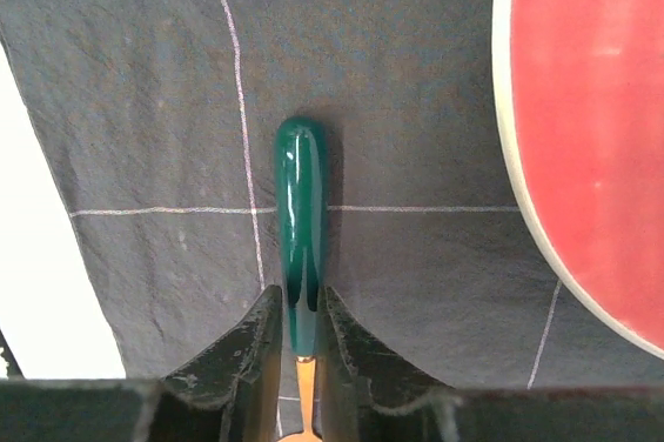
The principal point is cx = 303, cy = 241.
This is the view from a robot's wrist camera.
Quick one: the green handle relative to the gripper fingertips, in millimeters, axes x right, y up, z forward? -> 1, 44, -27
